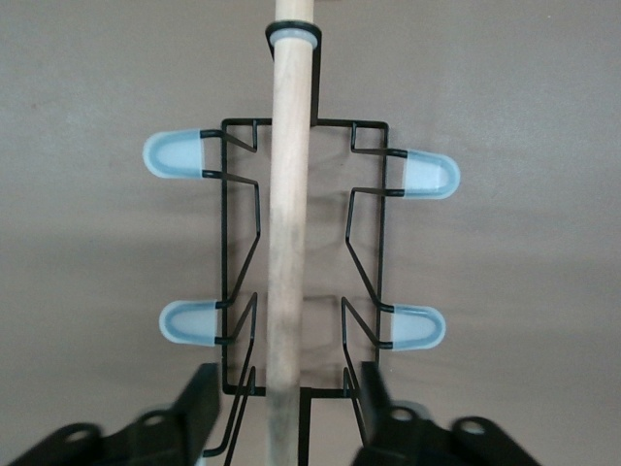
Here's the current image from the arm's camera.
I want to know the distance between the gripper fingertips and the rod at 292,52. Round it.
Roughly 13 cm

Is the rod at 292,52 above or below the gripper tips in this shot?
Above

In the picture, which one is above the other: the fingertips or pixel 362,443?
The fingertips

